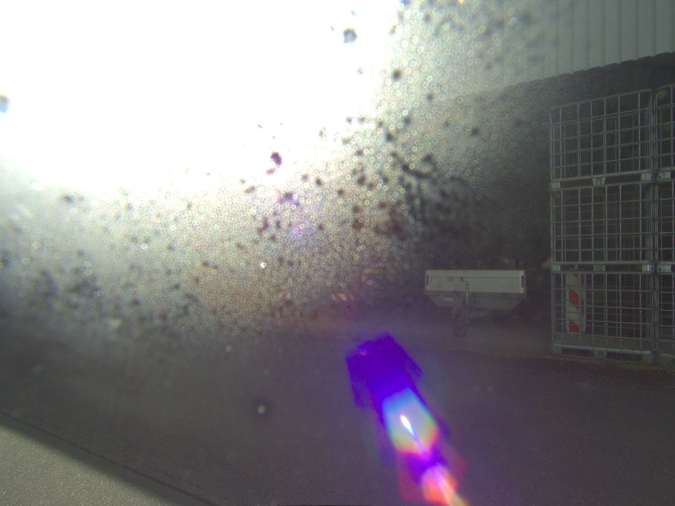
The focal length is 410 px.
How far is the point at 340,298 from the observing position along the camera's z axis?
885cm

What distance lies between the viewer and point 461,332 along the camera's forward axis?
7.35 m

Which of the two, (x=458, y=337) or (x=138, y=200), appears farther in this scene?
(x=138, y=200)

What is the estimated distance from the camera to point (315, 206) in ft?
76.3

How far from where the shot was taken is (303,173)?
1712 centimetres

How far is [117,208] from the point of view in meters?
26.2

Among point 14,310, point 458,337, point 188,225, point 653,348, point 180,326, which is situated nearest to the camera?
point 653,348

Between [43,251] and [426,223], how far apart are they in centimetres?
1811

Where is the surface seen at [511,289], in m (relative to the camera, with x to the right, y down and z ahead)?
(3.21, 0.65, 7.78)

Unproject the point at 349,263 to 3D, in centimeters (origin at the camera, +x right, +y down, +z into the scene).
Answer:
(34, 28, 1152)

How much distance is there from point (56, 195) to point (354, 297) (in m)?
21.7

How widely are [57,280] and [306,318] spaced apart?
1125cm

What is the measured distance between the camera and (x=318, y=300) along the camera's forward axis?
30.2 feet

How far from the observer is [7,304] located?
45.6ft

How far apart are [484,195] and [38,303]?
17617 mm

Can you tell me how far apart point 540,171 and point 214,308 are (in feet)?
41.6

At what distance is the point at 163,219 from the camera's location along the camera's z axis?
97.3 ft

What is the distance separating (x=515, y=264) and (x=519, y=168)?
408 cm

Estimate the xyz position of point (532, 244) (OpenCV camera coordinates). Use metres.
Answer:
(8.89, -0.35, 19.29)

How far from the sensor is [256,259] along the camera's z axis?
33.8 feet

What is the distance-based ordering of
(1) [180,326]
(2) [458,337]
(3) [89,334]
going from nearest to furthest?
(2) [458,337] < (3) [89,334] < (1) [180,326]

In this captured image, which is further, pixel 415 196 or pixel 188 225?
pixel 188 225

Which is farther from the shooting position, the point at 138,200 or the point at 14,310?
the point at 138,200
